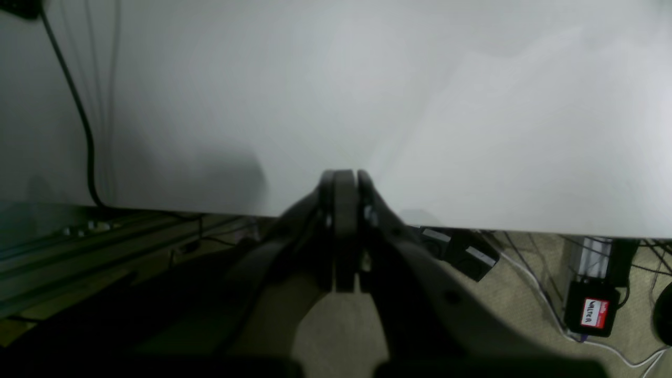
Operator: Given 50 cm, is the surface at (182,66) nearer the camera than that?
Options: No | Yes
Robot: Yes
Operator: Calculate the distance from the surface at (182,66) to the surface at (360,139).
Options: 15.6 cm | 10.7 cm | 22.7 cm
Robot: 15.6 cm
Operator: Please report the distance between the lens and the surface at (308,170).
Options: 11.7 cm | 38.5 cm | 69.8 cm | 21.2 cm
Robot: 21.2 cm
